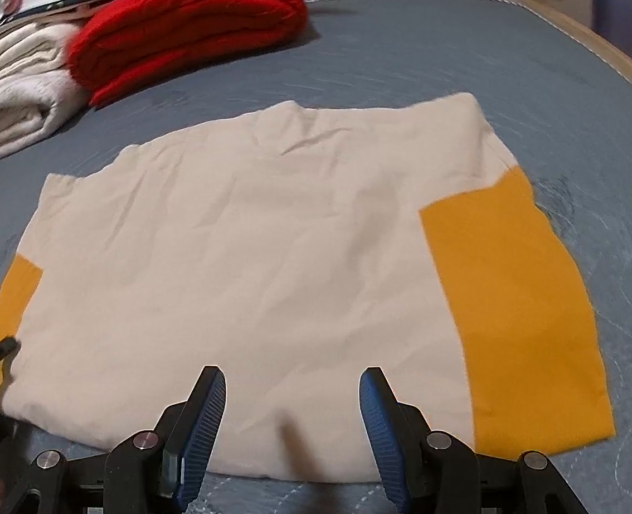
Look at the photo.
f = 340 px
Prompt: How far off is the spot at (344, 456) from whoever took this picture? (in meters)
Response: The depth is 0.174 m.

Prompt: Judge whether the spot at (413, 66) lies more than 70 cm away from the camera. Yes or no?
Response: no

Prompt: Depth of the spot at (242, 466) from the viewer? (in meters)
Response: About 0.183 m.

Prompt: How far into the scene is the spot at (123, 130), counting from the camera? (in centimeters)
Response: 55.1 cm from the camera.

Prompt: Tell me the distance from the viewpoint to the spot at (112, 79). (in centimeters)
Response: 63.3 cm.

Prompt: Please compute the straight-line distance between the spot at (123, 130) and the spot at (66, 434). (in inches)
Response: About 21.6 in, straight-line.

